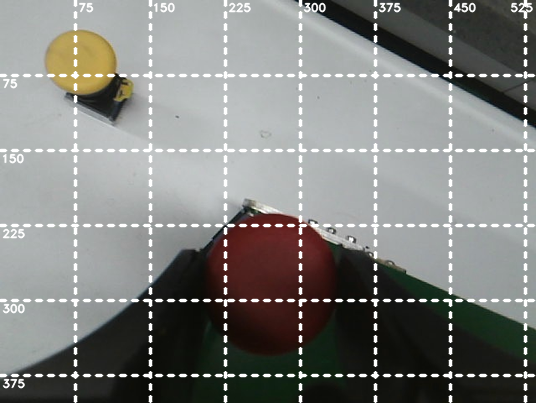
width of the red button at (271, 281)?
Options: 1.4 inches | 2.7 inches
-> 1.4 inches
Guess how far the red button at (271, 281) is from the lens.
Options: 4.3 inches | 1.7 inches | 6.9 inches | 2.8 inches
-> 4.3 inches
